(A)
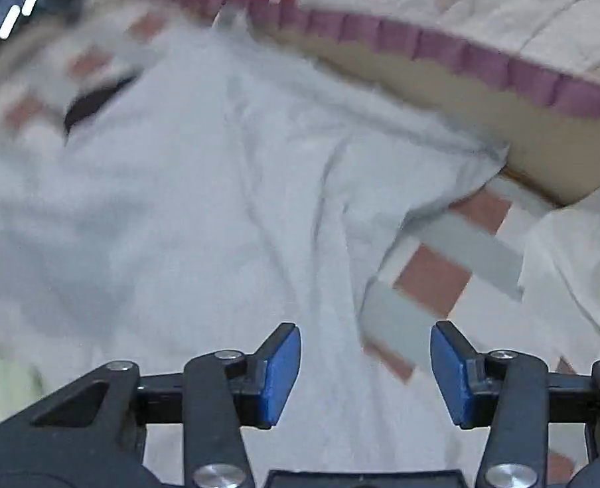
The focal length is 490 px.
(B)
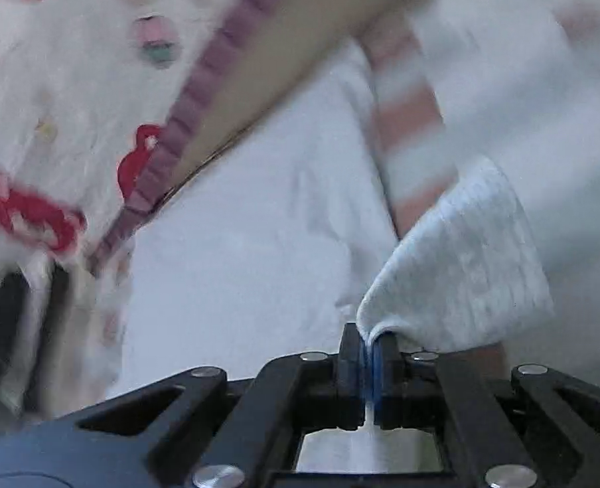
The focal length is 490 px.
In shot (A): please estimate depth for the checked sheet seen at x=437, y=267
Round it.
Roughly 0.54 m.
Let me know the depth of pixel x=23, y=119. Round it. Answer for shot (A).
Approximately 0.65 m.
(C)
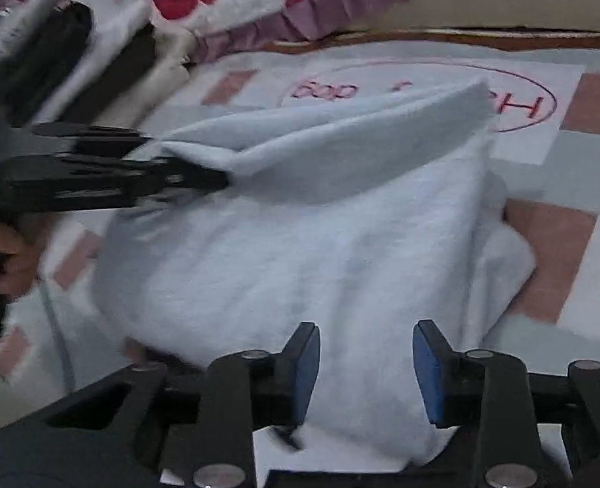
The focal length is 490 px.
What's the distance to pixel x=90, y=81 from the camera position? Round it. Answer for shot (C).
About 0.57 m.
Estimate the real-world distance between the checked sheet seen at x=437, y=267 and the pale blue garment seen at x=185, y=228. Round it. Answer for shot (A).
Roughly 0.29 m.
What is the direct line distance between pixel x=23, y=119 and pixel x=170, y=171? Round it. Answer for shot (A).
Just about 0.28 m.
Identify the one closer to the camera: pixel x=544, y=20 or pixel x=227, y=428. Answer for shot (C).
pixel x=227, y=428
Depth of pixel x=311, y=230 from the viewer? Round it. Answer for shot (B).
Roughly 0.40 m.
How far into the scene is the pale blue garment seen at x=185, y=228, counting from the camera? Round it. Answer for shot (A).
Estimated at 0.55 m.
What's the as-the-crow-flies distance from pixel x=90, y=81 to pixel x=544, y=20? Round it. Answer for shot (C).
About 0.53 m.
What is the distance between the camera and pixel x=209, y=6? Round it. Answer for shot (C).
I'd estimate 0.62 m.
